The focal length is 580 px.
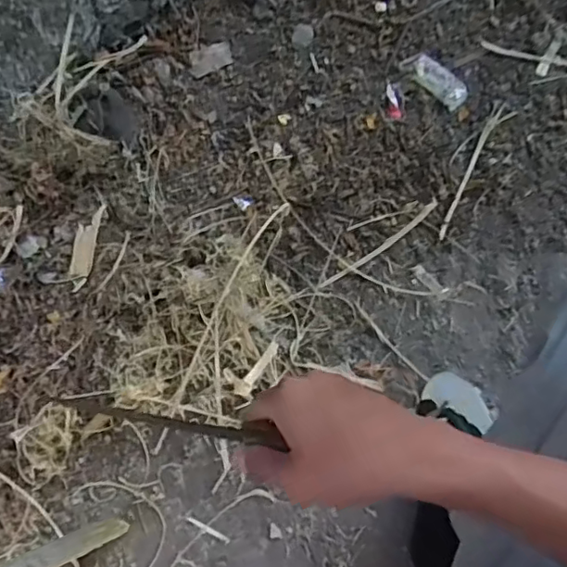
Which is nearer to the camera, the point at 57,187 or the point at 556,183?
the point at 57,187

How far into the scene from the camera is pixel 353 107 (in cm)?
103.0

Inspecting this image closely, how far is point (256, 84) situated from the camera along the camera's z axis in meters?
1.009

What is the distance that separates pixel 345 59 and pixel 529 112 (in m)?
0.359

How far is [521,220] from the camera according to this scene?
3.274 ft

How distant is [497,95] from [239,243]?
58.5cm

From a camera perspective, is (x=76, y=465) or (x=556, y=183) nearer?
(x=76, y=465)

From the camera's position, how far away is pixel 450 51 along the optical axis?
43.70 inches

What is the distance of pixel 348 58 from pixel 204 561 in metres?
0.858

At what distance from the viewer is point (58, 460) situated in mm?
769

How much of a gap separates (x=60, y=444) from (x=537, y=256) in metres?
0.791

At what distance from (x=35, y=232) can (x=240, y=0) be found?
553 millimetres

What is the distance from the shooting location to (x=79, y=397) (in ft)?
2.584

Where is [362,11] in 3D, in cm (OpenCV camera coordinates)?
(15.0, -51.6, 110.7)

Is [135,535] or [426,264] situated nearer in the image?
[135,535]

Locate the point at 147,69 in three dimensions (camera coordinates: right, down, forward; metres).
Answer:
(-0.227, -0.357, 0.976)

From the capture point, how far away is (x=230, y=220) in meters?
0.917

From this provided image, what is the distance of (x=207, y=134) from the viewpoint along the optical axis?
961mm

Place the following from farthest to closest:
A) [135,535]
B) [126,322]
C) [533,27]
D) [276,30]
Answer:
[533,27] → [276,30] → [126,322] → [135,535]

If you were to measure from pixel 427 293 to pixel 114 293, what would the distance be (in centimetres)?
48.1

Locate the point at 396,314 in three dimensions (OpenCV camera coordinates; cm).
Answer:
(17.8, 4.9, 91.3)

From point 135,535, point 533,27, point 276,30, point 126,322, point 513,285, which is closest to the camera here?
point 135,535

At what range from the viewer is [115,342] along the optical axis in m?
0.826
